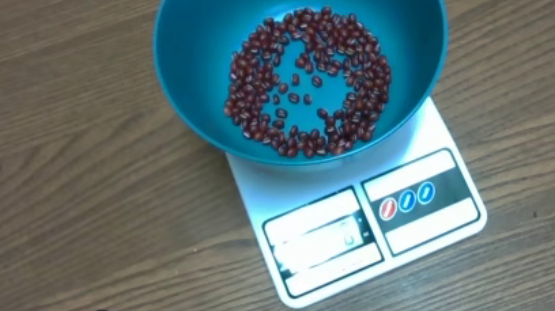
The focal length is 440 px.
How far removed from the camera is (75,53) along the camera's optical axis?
1.326 feet

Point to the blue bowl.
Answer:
[299,45]

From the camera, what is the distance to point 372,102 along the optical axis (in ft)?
0.976

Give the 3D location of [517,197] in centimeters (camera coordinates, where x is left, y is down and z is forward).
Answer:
(-17.4, 3.0, 29.8)

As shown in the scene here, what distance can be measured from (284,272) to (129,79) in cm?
20.9

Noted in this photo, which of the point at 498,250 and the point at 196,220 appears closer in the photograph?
the point at 498,250

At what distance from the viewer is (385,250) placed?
11.32 inches

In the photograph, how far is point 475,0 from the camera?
1.183ft

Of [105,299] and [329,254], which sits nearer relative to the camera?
[329,254]

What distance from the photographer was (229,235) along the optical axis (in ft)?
1.066

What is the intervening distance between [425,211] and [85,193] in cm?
25.3

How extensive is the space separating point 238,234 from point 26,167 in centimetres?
17.9

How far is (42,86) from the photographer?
39.7 cm

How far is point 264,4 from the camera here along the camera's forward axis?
327 mm

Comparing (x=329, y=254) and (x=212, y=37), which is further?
(x=212, y=37)

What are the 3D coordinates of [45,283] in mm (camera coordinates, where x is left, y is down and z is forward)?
(164, 92, 336)

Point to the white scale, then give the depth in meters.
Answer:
(366, 228), 0.292 meters

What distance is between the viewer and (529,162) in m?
0.305

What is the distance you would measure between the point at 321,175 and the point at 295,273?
0.225 feet
